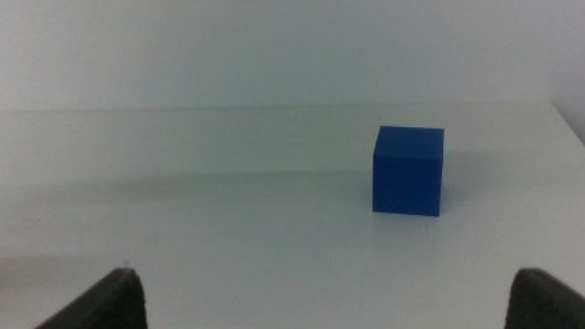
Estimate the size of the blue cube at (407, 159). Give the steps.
Actual size: about 6.7 cm
Endpoints: (404, 212), (410, 127)
Size in pixels = sqrt((410 - 404)^2 + (212 - 127)^2) = 85 px
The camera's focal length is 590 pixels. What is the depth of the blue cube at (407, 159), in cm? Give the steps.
Distance = focal length * actual size / size in pixels = 590 * 6.7 / 85 = 46.5 cm
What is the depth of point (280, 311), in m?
0.367
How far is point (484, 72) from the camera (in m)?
0.622
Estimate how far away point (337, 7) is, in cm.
60.1
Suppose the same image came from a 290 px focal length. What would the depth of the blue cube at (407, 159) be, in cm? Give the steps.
Distance = focal length * actual size / size in pixels = 290 * 6.7 / 85 = 22.9 cm
